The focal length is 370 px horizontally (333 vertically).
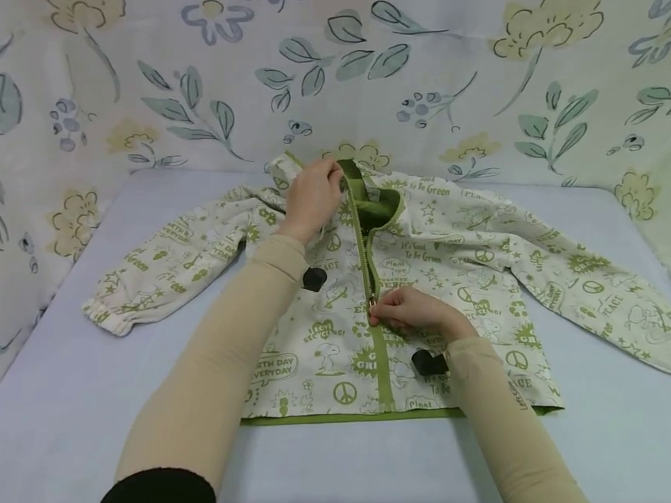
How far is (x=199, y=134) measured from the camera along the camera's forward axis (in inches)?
27.29

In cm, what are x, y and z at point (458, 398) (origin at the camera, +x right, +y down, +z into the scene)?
(14.8, 19.6, 43.9)

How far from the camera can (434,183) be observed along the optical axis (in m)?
0.612

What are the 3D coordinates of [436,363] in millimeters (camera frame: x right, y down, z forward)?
(135, 166, 488)

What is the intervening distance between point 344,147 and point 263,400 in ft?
1.649

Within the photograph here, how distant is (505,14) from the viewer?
460 millimetres

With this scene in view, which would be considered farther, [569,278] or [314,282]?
[569,278]

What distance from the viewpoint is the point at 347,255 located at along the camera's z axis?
0.557 m

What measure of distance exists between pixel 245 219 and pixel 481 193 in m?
0.397

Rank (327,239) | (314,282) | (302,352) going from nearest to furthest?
(314,282) → (302,352) → (327,239)

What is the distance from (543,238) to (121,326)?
0.672 m

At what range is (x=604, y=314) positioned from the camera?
56.3cm

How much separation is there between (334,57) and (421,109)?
17.0cm

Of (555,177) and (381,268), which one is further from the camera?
(555,177)

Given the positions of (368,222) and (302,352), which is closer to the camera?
(302,352)

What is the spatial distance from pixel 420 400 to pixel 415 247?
0.266 m

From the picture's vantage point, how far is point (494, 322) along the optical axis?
0.545m

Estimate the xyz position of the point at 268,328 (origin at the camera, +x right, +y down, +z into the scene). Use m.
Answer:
(-0.065, 0.083, 0.371)

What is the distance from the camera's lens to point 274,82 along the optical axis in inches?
22.88

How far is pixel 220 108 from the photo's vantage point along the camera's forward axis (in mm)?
642

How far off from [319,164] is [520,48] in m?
0.337

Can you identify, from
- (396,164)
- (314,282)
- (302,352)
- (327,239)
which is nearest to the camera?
(314,282)

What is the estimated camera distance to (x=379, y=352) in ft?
1.690
